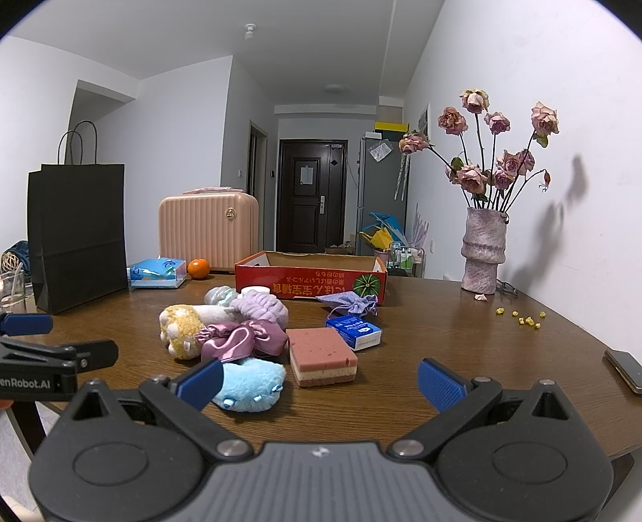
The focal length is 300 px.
Prompt: Tell me how far into the scene the point at 326,163 sits, measured from the camera. Use feet. Roughly is fine. Reply in plain English.
Response: The camera sees the point at 326,163 at a depth of 16 ft.

Prompt: What distance is the point at 350,40 from the camera at in feet? Roughly is fine. Reply in plain English.
Response: Along the camera's viewing axis, the point at 350,40 is 7 ft out.

Prompt: Is the point at 340,197 at less than 8 ft from the camera?
Response: No.

